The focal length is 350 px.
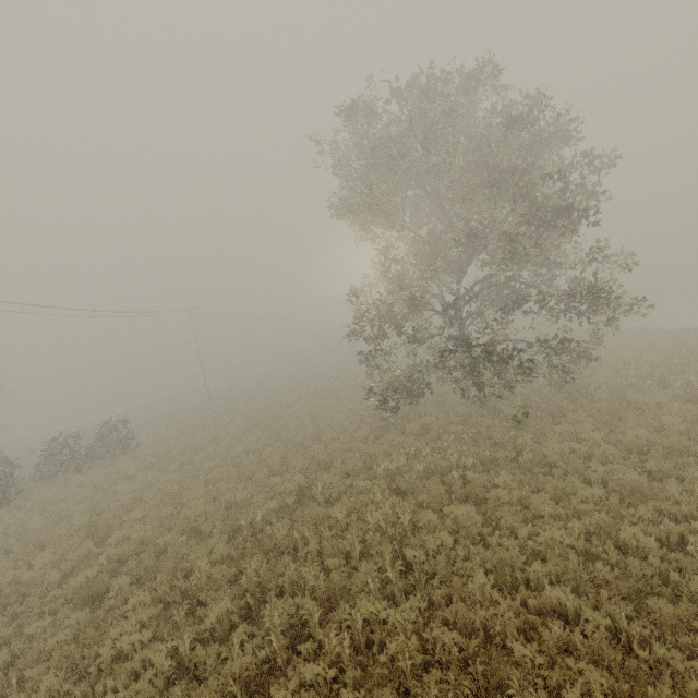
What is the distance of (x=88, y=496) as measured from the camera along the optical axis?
16.1 metres

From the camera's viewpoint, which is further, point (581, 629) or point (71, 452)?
point (71, 452)

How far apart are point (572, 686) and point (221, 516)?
9824 mm

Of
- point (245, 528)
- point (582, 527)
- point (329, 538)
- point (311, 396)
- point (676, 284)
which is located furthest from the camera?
point (676, 284)

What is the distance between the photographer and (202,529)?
11.0 m

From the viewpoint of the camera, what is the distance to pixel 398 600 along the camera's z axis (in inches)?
261

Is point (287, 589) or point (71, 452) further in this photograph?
point (71, 452)

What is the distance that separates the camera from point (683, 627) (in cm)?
494

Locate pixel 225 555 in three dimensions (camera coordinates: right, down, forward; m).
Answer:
(-3.22, 5.38, 9.08)

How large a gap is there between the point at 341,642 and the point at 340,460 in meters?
7.81

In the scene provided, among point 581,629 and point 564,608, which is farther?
point 564,608

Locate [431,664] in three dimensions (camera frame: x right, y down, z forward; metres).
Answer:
(1.27, 4.88, 5.39)

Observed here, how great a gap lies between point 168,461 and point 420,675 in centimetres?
1773

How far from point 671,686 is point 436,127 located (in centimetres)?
1463

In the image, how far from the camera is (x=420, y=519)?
332 inches

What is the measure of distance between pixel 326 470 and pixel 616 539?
9.06 metres

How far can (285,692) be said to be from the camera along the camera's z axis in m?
4.97

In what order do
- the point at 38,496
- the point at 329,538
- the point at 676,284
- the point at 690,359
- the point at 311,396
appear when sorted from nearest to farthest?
the point at 329,538 < the point at 690,359 < the point at 38,496 < the point at 311,396 < the point at 676,284

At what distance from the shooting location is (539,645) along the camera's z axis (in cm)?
541

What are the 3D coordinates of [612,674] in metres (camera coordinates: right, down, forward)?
(3.62, 4.47, 4.79)

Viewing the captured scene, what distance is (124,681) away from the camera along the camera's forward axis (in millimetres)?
6035

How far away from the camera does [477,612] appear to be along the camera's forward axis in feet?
20.4
